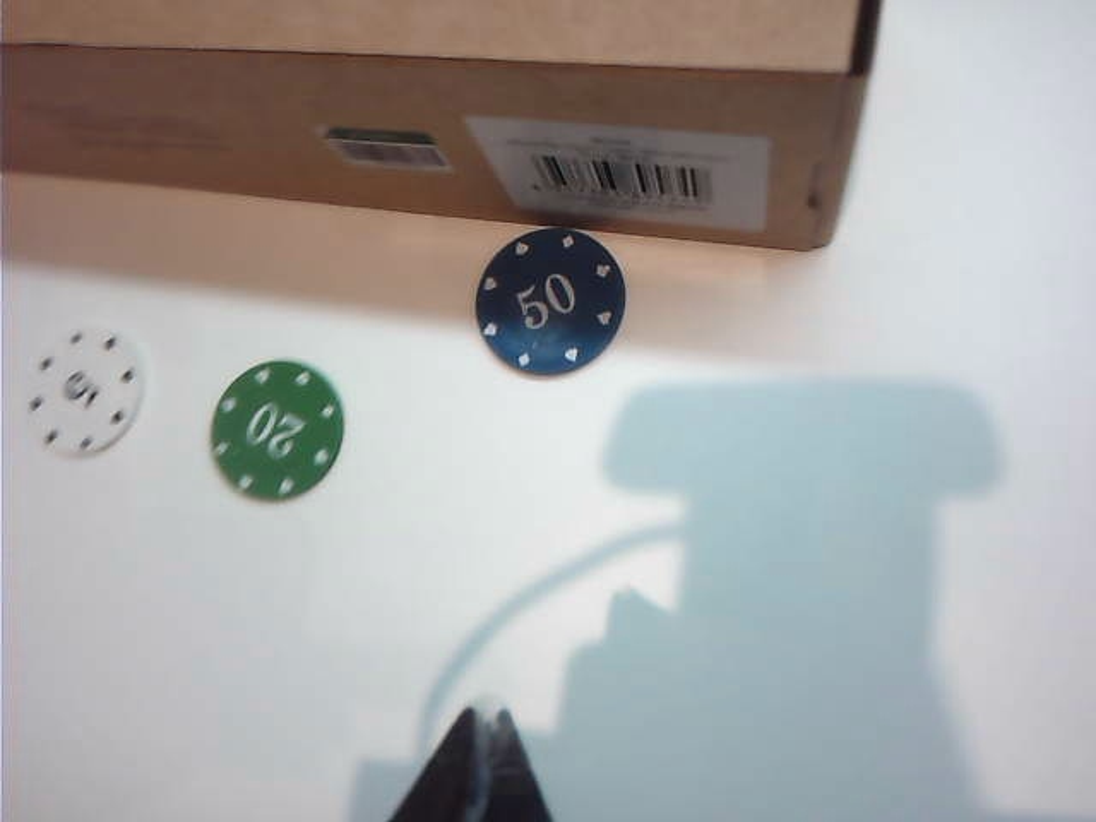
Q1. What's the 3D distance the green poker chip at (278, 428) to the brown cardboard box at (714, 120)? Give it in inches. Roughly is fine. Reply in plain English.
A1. It's about 5 in.

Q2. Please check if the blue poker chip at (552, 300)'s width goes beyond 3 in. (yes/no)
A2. no

